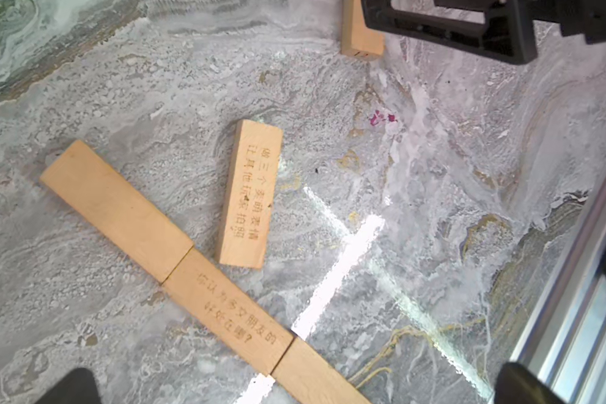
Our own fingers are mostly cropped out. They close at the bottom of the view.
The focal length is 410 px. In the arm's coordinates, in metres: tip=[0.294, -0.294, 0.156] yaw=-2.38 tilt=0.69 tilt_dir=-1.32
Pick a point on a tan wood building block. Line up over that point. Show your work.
Tan wood building block: at (247, 209)
Spot straight below the gripper: (205, 286)
Error right in the image ≈ 0.022 m
Error up in the image ≈ 0.037 m
Image right, in the arm's axes = (cos(yaw), sin(yaw)) = (cos(-2.38), sin(-2.38)) = (-0.724, -0.690)
Image up, in the arm's axes = (-sin(yaw), cos(yaw)) = (0.690, -0.724)
Move = error right × image right + error up × image up = 0.022 × (-0.724, -0.690) + 0.037 × (0.690, -0.724) = (0.010, -0.042) m
New position = tip + move = (0.294, -0.294) + (0.010, -0.042) = (0.304, -0.336) m
Distance to move = √(0.010² + (-0.042)²) = 0.043 m
Lined up to begin with (within 0.02 m)? 0.043 ≥ 0.02, so no
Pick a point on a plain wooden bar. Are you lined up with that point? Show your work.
Plain wooden bar: at (308, 378)
Spot straight below the gripper: (205, 286)
Error right in the image ≈ 0.059 m
Error up in the image ≈ -0.051 m
Image right, in the arm's axes = (cos(yaw), sin(yaw)) = (cos(-2.38), sin(-2.38)) = (-0.724, -0.690)
Image up, in the arm's axes = (-sin(yaw), cos(yaw)) = (0.690, -0.724)
Move = error right × image right + error up × image up = 0.059 × (-0.724, -0.690) + (-0.051) × (0.690, -0.724) = (-0.078, -0.004) m
New position = tip + move = (0.294, -0.294) + (-0.078, -0.004) = (0.216, -0.298) m
Distance to move = √((-0.078)² + (-0.004)²) = 0.078 m
Lined up (within 0.02 m)? 0.078 ≥ 0.02, so no
